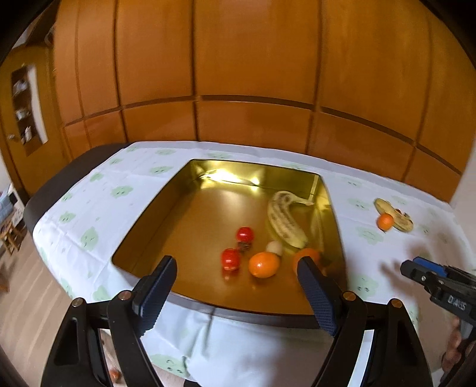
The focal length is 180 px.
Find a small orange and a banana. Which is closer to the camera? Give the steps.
Small orange: at (263, 265), depth: about 21.2 cm
Banana: at (281, 221), depth: about 26.7 cm
Compare the depths: 21.2 < 26.7
Closer to the camera: small orange
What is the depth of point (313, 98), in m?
0.424
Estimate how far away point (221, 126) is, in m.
0.561
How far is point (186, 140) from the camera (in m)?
0.631
